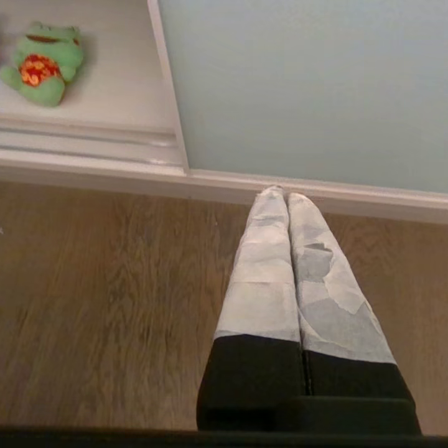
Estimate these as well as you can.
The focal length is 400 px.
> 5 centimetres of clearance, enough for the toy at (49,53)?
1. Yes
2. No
2
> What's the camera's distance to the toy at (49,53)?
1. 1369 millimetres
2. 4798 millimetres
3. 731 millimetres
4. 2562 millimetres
3
